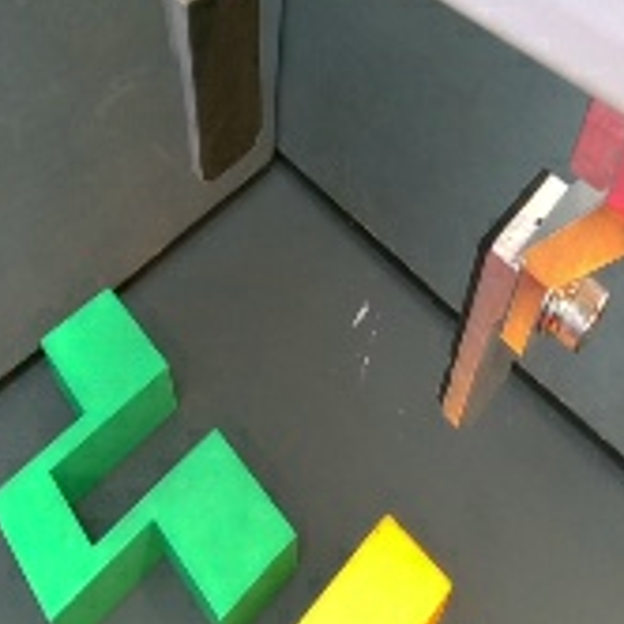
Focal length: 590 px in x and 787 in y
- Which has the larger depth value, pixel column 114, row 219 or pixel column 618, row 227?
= pixel column 114, row 219
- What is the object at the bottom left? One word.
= Block
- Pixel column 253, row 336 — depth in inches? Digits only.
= 14.3
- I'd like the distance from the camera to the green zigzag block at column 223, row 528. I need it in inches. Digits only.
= 10.5
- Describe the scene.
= A green zigzag block and part of a yellow block lie on a dark grey surface with grey walls meeting in a corner. A dark finger-like part hangs down at the top, and a flat part with an orange bracket and a shiny metal fitting reaches in from the right.
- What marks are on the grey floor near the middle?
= Small white scratches or specks
